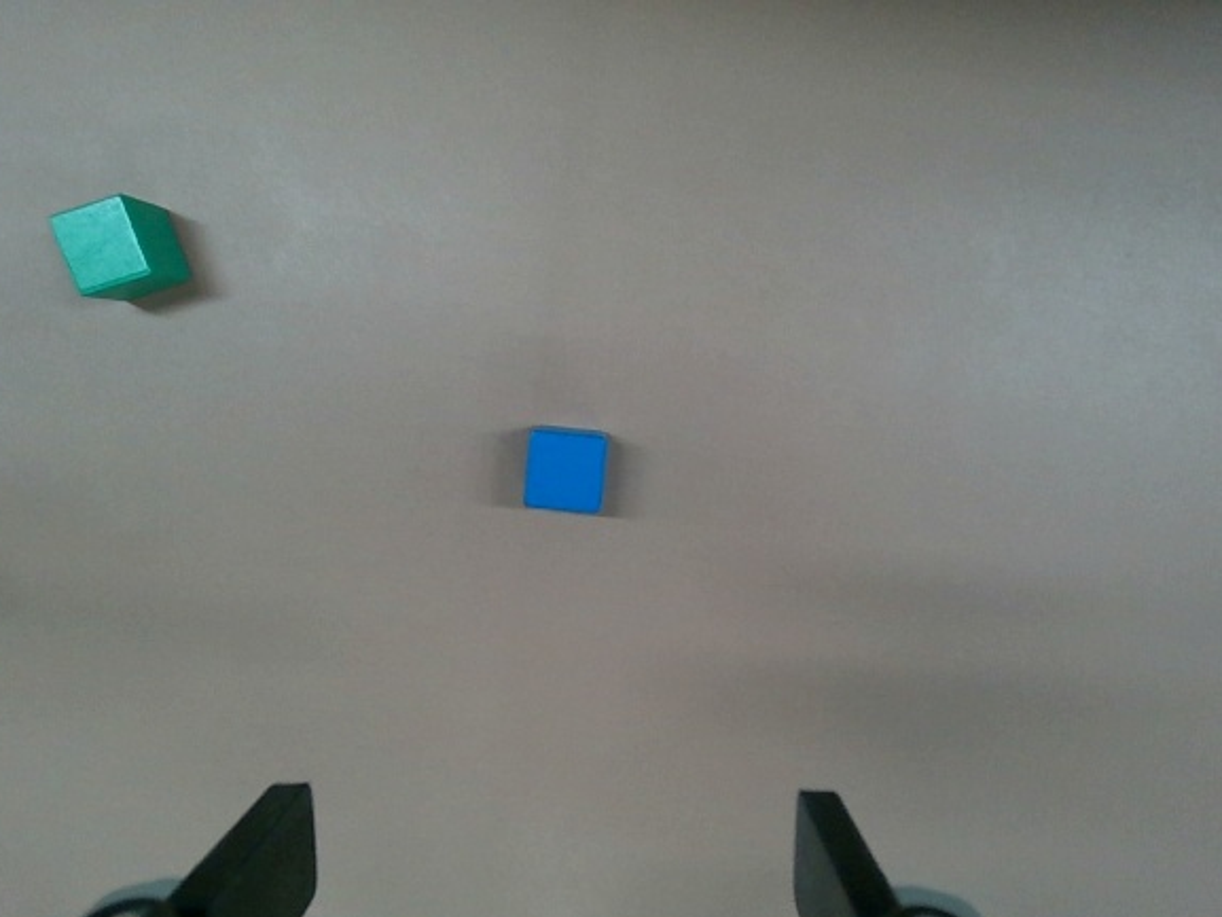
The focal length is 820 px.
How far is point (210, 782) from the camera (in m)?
0.615
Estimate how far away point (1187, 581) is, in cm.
58.7
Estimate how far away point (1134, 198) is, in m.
0.537
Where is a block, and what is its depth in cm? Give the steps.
Pixel: (119, 244)
Edge pixels: (69, 265), (171, 230)
Apparent size = sqrt((171 - 69)^2 + (265 - 230)^2) = 108 px
True size: about 6.3 cm
Distance = focal length * true size / apparent size = 820 * 6.3 / 108 = 47.8 cm
